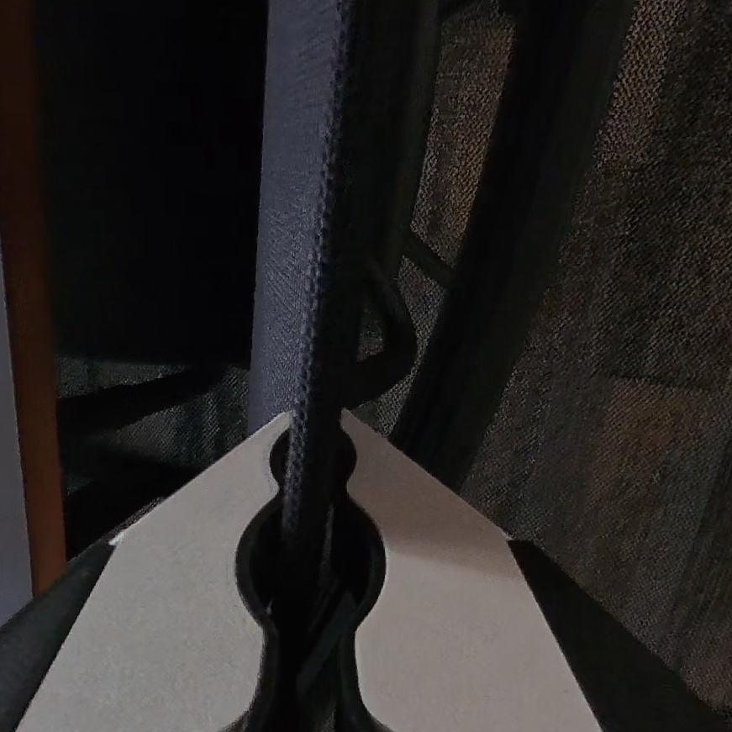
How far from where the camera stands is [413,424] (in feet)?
0.415

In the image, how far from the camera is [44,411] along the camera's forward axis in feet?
1.215

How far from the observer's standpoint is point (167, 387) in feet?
2.443

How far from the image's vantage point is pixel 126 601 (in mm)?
81

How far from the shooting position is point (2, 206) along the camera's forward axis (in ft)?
1.086

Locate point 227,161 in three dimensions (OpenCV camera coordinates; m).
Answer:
(-0.126, -0.171, 0.630)

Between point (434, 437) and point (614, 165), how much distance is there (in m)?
0.939

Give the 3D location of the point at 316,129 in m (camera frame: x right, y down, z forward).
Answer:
(-0.009, -0.036, 0.116)

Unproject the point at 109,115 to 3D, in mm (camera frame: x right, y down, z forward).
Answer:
(-216, -199, 591)

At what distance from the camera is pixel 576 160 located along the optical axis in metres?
0.104

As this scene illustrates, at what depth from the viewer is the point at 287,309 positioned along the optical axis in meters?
0.177

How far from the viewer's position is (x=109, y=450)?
125.1cm

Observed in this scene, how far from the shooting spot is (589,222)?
993mm
